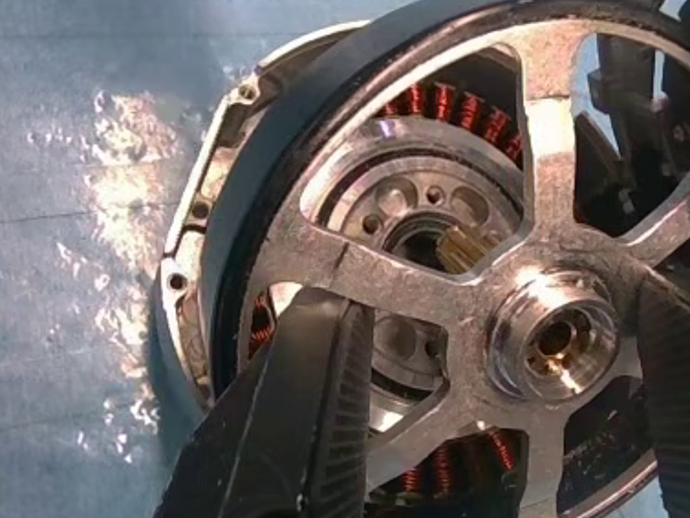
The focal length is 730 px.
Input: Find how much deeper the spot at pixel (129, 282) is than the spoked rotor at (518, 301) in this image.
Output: roughly 5.7 centimetres
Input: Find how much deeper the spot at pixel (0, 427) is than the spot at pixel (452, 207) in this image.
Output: roughly 3.6 centimetres
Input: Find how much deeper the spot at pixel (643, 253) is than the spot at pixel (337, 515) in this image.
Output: roughly 2.1 centimetres
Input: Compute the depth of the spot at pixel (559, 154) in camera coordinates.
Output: roughly 8.4 centimetres
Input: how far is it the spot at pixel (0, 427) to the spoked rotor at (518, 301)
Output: roughly 9.6 centimetres
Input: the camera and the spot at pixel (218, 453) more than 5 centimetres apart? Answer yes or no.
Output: yes
